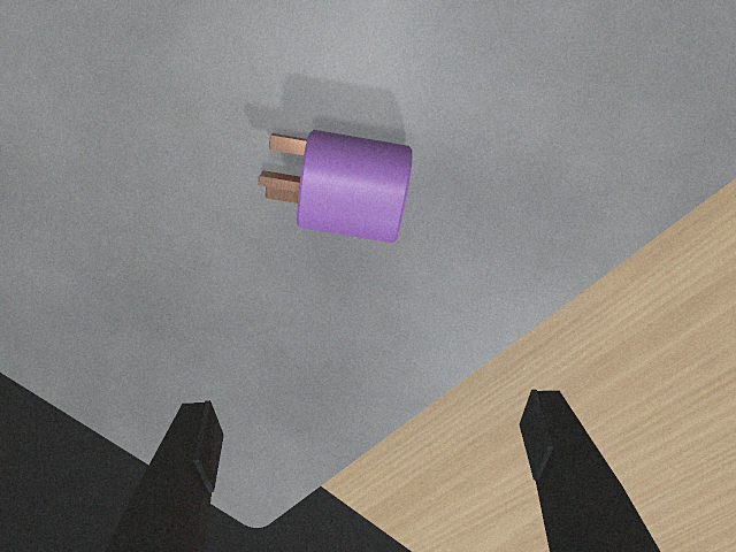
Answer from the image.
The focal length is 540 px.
[request] How far into the scene is the spot at pixel (452, 278), counting from the camera?
[reply] The depth is 26.8 cm.
[request] The spot at pixel (699, 54) vs the spot at pixel (48, 182): is the first one nearer the camera?
[reply] yes
[request] Work out which of the spot at pixel (351, 204) and the spot at pixel (467, 482) is closer to the camera.
[reply] The nearer one is the spot at pixel (351, 204).
[request] Work out which of the spot at pixel (334, 20) and the spot at pixel (461, 500) is closer to the camera.
[reply] The spot at pixel (334, 20) is closer.
